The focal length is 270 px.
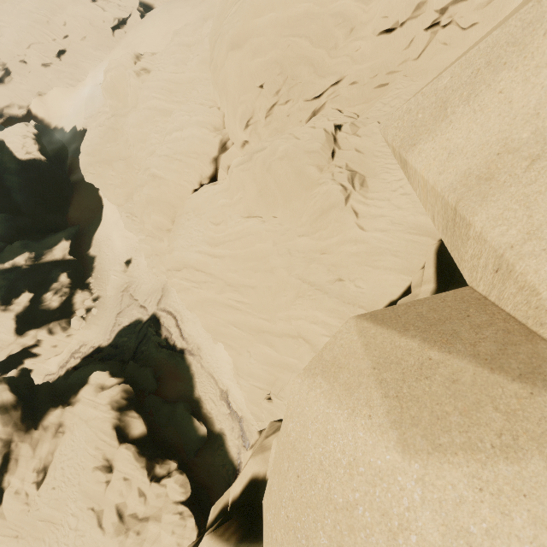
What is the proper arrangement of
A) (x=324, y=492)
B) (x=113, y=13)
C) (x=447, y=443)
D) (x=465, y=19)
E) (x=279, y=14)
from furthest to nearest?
1. (x=113, y=13)
2. (x=279, y=14)
3. (x=465, y=19)
4. (x=324, y=492)
5. (x=447, y=443)

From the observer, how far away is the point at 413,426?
0.75 meters

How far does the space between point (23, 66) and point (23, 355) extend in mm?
74178

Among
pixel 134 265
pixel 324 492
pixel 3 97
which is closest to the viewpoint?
pixel 324 492

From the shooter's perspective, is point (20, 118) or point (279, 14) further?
point (20, 118)

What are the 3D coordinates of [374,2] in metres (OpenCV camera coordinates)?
(5.25, -14.02, 14.18)

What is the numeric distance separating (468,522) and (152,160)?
26.9 meters

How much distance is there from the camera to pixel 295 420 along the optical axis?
4.14 ft

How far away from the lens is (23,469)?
68.2 ft

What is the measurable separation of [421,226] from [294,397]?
39.7 feet

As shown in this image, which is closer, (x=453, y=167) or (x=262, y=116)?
(x=453, y=167)

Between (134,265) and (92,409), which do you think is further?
(134,265)

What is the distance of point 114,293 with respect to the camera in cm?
3812

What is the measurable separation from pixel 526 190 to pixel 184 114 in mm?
27012

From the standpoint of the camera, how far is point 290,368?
17516 millimetres

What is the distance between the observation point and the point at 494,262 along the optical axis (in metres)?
0.84

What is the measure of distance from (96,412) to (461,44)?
113 feet

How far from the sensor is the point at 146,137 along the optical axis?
88.4ft

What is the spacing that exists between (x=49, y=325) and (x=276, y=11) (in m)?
40.7

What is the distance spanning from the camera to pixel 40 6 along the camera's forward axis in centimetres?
6184

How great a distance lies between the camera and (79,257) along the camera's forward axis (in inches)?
1740

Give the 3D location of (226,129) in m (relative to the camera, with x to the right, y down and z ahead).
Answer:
(-3.99, -12.11, 23.00)

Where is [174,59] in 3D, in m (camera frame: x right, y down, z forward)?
(-9.95, -21.59, 27.58)
